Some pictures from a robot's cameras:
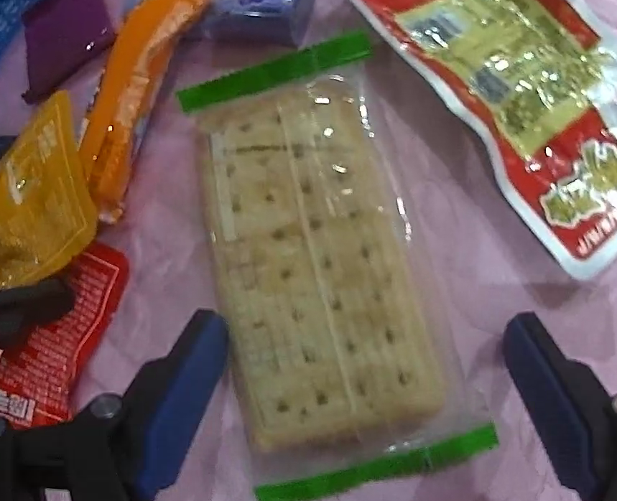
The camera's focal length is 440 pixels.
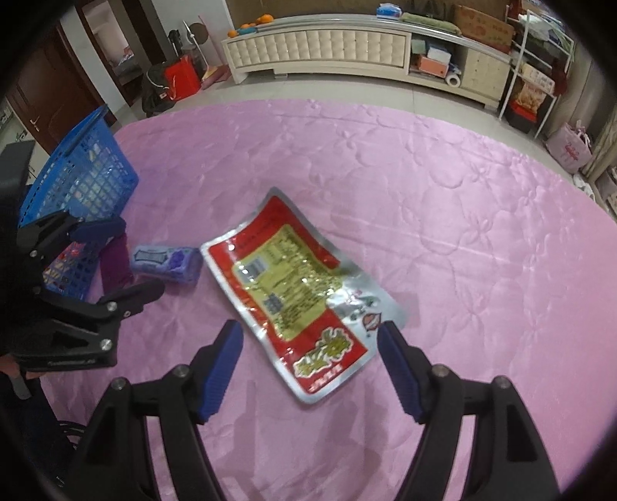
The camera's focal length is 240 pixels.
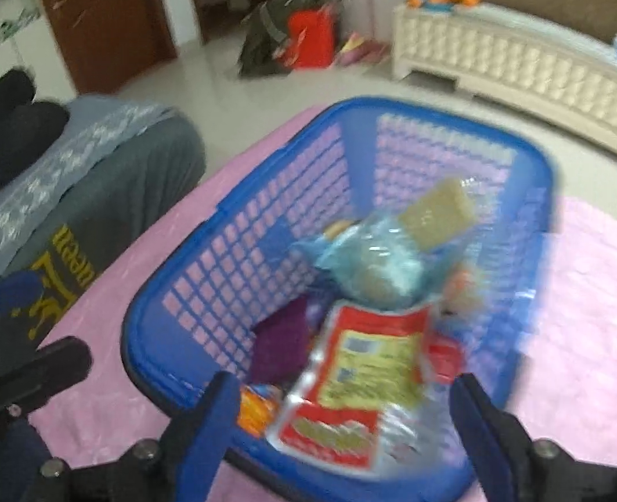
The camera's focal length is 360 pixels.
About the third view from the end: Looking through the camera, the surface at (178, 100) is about 15.5 cm away.
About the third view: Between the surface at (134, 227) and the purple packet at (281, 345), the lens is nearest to the purple packet at (281, 345).
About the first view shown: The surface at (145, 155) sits 15.1 cm from the camera.
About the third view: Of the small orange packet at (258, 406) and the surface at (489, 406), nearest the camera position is the surface at (489, 406).
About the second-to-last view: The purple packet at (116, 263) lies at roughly 19.8 cm from the camera.
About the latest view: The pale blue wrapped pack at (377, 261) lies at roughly 25.9 cm from the camera.
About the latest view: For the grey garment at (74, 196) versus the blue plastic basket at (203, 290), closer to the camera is the blue plastic basket.
